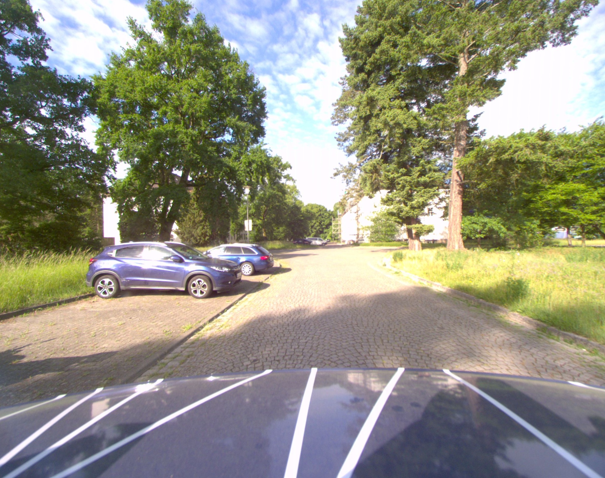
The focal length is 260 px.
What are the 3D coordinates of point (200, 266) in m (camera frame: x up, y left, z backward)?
(-0.77, 2.85, -7.42)

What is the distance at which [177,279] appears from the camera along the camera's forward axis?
7.23 meters

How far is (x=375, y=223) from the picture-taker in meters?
47.2

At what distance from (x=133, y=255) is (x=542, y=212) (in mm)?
33890

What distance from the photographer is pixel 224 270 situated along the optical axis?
754 centimetres

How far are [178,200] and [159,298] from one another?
18.5m

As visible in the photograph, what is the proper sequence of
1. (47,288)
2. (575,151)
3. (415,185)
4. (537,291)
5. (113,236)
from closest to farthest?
1. (537,291)
2. (47,288)
3. (575,151)
4. (415,185)
5. (113,236)

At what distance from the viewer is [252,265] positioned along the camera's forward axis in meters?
11.7

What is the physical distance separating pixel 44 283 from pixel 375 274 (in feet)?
37.8

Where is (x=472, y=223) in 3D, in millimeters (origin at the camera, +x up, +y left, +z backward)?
(1102, -11999, -17421)

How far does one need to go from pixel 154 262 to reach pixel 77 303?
2147 mm

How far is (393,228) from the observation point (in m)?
46.9

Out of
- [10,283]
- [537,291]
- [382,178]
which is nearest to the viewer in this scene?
[537,291]

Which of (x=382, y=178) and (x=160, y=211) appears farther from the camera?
(x=160, y=211)

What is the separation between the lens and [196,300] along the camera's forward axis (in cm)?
718

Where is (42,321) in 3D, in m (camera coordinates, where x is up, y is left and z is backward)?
(-1.82, 5.75, -6.01)

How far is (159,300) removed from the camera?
305 inches

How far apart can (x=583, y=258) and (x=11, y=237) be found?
136ft

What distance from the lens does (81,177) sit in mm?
17941

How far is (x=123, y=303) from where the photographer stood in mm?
7467

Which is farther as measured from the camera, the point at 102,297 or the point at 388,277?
the point at 388,277

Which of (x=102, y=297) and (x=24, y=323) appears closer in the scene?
(x=24, y=323)

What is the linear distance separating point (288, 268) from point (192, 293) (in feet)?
28.4
